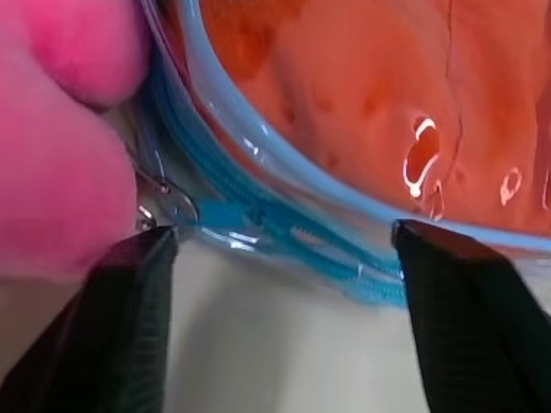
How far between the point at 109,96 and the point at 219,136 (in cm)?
2.5

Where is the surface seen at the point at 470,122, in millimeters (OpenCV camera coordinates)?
(45, -19, 132)

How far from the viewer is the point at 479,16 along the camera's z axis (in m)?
0.147

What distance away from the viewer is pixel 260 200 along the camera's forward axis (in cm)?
11.9

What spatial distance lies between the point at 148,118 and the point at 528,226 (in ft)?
0.297

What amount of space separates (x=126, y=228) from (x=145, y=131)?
34 mm

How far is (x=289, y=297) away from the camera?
137mm

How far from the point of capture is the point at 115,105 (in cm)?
12.0

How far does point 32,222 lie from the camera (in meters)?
0.085

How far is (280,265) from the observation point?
13.8 cm

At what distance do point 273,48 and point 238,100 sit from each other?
1.6 centimetres

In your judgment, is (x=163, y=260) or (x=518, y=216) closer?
(x=163, y=260)

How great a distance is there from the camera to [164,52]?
0.111m

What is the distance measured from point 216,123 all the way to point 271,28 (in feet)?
0.078

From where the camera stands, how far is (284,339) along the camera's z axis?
0.134 meters

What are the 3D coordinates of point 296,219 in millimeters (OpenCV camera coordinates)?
(4, 3, 119)

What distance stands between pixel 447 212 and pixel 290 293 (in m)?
0.041

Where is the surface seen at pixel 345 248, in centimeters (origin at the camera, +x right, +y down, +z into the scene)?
(1.5, 0.9, 12.3)

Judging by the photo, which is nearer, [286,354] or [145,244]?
[145,244]

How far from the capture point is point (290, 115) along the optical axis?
0.376 ft
